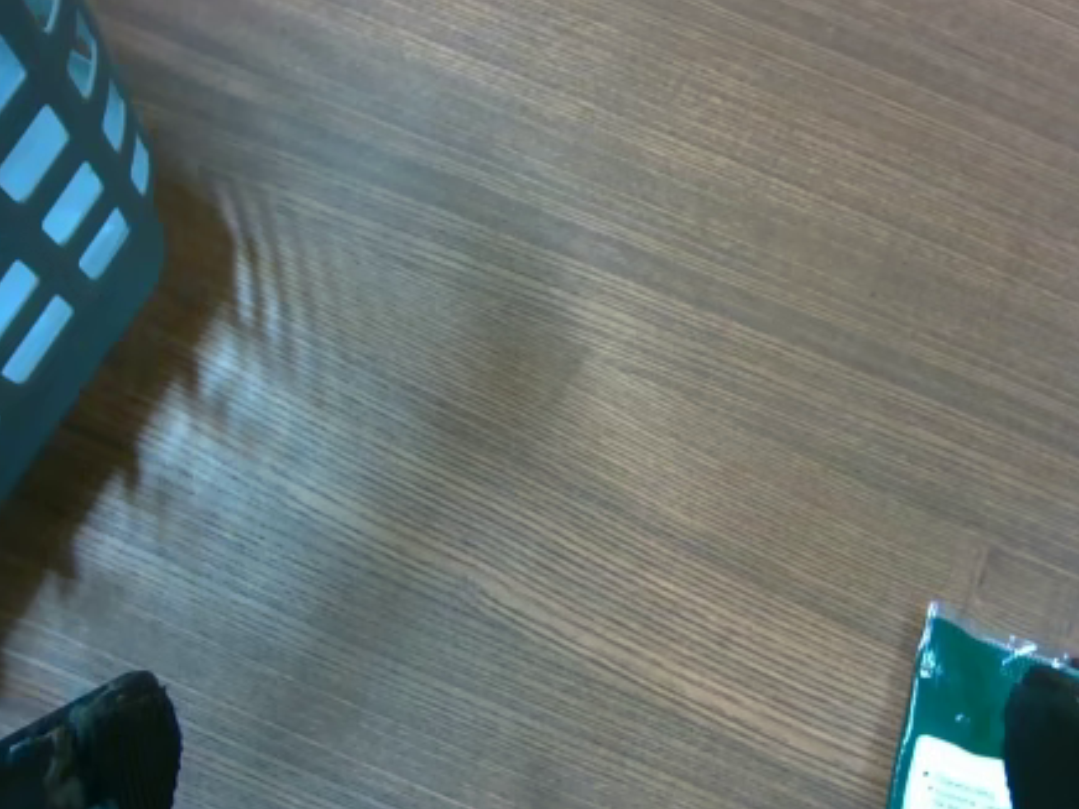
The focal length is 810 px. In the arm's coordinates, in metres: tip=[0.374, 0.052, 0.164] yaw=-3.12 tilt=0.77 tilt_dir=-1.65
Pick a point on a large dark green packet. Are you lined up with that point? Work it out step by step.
Large dark green packet: at (971, 666)
Going straight down, the gripper lands at: (537, 695)
Gap right in the picture ≈ 0.149 m
Gap up in the picture ≈ 0.011 m
Picture right, in the arm's axes = (cos(yaw), sin(yaw)) = (cos(-3.12), sin(-3.12)) = (-1.000, -0.022)
Picture up, in the arm's axes = (-sin(yaw), cos(yaw)) = (0.022, -1.000)
Move = gap right × picture right + gap up × picture up = 0.149 × (-1.000, -0.022) + 0.011 × (0.022, -1.000) = (-0.149, -0.014) m
New position = tip + move = (0.374, 0.052) + (-0.149, -0.014) = (0.225, 0.038) m
Distance to move = √((-0.149)² + (-0.014)²) = 0.150 m
Lined up (within 0.02 m)? 0.150 ≥ 0.02, so no
